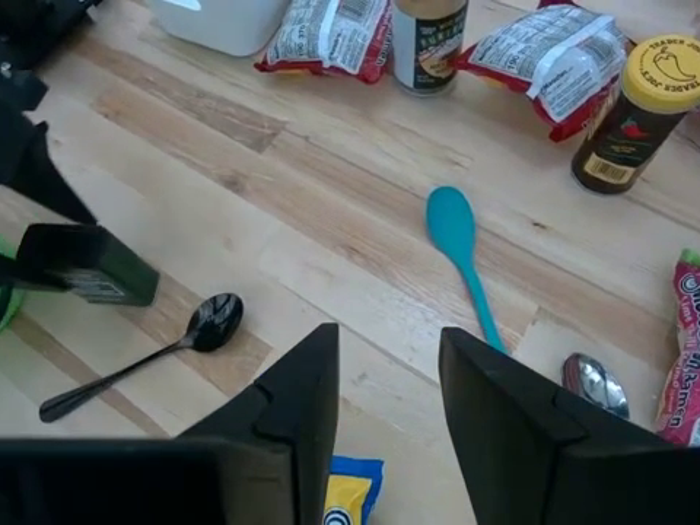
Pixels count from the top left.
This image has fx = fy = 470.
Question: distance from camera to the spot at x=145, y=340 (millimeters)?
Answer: 364mm

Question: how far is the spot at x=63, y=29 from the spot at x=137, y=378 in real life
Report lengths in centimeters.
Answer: 38.6cm

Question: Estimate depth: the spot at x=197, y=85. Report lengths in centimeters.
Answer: 46.3cm

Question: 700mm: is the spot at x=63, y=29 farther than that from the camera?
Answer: no

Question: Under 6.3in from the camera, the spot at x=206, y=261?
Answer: no

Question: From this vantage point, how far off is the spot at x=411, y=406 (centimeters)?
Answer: 32.5cm

